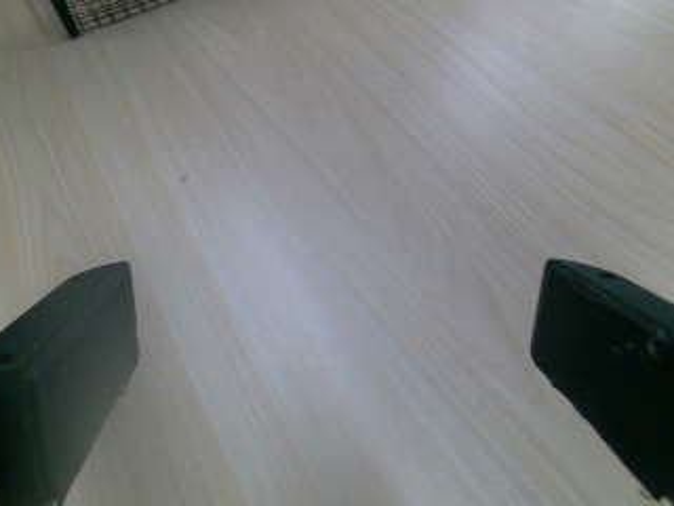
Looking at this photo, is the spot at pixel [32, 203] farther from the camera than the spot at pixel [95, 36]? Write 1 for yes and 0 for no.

0

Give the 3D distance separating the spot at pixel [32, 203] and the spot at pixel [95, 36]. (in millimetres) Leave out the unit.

169

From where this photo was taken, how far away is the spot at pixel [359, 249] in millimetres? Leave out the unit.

246

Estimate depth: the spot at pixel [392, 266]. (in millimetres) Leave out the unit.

242

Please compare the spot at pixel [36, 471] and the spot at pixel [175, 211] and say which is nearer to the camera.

spot at pixel [36, 471]

